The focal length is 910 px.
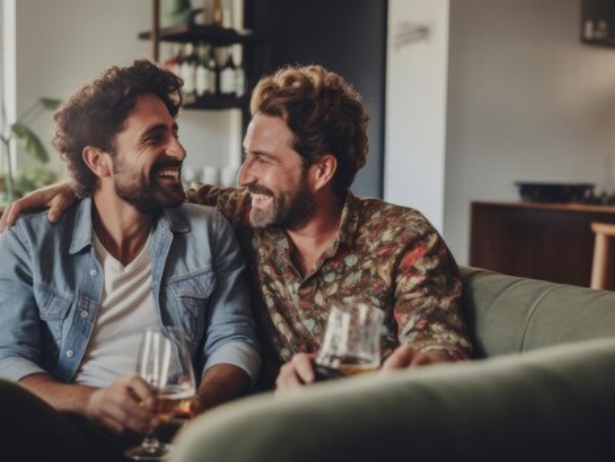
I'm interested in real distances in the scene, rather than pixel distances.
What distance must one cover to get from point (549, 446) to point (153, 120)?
1.50 m

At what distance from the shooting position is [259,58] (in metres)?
5.74

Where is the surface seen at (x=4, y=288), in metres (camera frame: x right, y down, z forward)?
(-0.64, 0.12, 1.92)

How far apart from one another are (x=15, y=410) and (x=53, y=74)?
4.32 meters

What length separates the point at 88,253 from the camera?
6.55ft

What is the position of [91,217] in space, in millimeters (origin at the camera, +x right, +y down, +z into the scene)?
(-492, -30, 2062)

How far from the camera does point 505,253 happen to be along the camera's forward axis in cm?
525

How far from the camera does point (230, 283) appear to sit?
2.07 m

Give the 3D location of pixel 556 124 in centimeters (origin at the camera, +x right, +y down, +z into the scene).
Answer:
(153, -65, 562)

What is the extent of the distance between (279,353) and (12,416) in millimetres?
893

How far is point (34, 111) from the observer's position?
525 cm

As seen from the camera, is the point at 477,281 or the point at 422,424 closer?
the point at 422,424

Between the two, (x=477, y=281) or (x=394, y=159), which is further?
(x=394, y=159)

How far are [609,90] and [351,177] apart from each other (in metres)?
4.21

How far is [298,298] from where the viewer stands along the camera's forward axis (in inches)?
80.9

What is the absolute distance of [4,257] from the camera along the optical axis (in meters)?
1.96

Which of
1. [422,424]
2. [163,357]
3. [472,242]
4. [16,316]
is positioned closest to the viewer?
[422,424]

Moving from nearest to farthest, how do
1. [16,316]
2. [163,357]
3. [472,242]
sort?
[163,357]
[16,316]
[472,242]

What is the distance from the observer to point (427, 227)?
2032mm

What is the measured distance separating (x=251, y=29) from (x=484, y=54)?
5.11 feet

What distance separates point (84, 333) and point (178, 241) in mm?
312

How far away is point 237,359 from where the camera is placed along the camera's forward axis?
1927mm

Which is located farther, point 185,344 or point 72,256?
point 72,256
